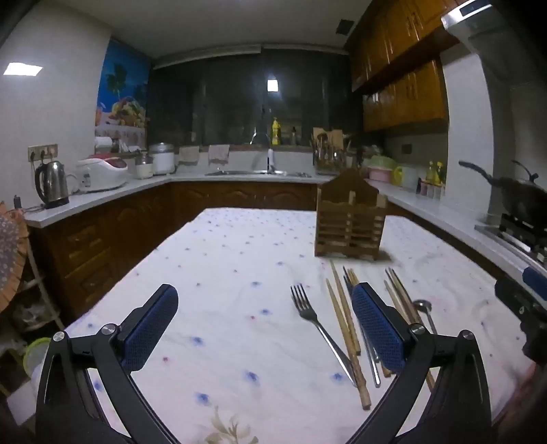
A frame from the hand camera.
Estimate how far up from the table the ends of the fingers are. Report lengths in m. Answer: 0.121
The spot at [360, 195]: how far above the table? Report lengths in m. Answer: 0.124
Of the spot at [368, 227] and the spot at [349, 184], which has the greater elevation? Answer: spot at [349, 184]
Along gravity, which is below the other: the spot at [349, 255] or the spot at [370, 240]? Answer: spot at [349, 255]
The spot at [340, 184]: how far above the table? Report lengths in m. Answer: 0.143
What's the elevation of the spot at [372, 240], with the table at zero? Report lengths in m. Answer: 0.043
